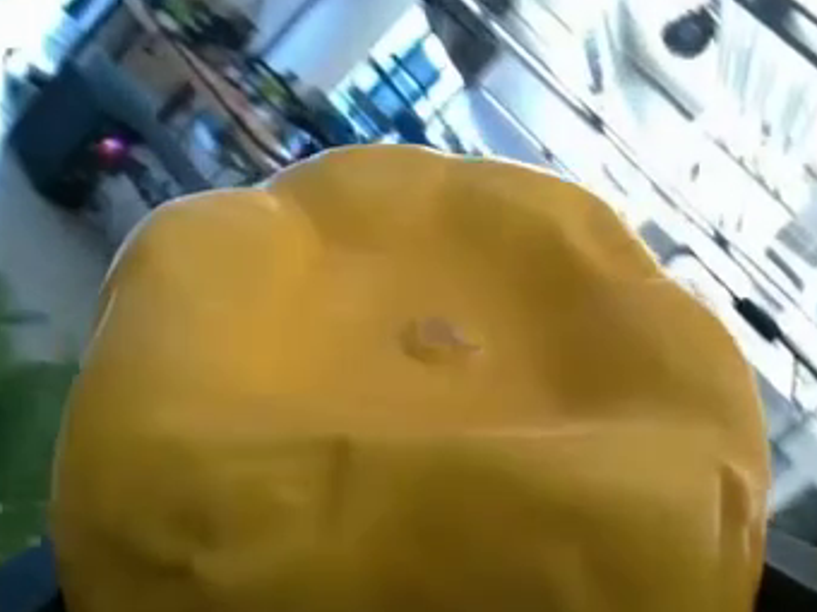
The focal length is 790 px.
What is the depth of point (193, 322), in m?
0.075
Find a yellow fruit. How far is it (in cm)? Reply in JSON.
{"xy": [414, 466], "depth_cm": 6.8}
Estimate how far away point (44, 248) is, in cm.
310.7
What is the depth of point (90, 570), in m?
0.070
